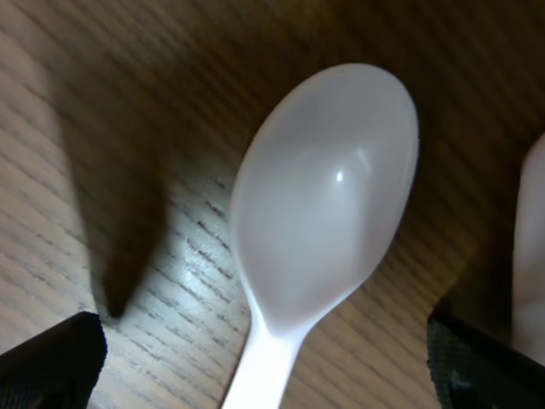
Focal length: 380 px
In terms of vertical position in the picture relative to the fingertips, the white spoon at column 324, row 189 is further up.
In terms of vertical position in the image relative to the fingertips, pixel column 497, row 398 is further down.
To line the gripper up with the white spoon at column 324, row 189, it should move 1.3 centimeters to the right and 4.0 centimeters up.
